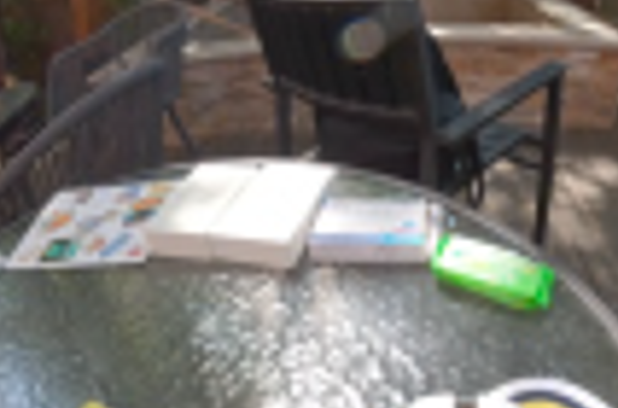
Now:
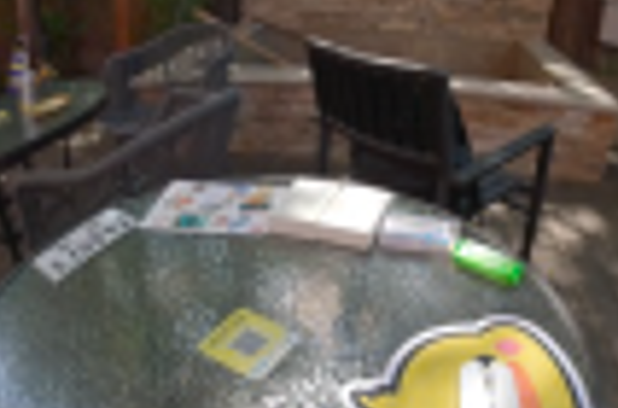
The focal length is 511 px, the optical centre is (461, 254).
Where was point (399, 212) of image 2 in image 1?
[343, 200]
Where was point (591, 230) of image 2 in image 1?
[611, 181]
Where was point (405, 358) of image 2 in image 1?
out of view
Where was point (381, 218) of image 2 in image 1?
[313, 213]
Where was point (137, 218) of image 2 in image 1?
[5, 254]
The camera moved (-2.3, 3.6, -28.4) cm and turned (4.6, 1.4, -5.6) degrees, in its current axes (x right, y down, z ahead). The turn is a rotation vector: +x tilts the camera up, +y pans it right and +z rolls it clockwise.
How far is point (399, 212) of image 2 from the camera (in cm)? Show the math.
Match in image 1: (343, 200)
Lens distortion: small
Without the rotation = (343, 200) rotated by (-4.6, -1.4, 5.6) degrees = (334, 229)
Parallax in x = 334 − 399 = -65 px
Pixels from centre = 334 − 461 = -127 px
Depth = (focal length × move right − pixels from centre × move ahead) / parallax = (511 × (-2.3) − (-127) × (-28.4)) / (-65) = (-1175.3 − 3606.8) / (-65) = -4782.1 / (-65) = 73.6 cm
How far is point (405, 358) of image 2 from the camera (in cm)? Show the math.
Match in image 1: out of view, so can't triangulate
Estimated depth ≈ 52.1 cm
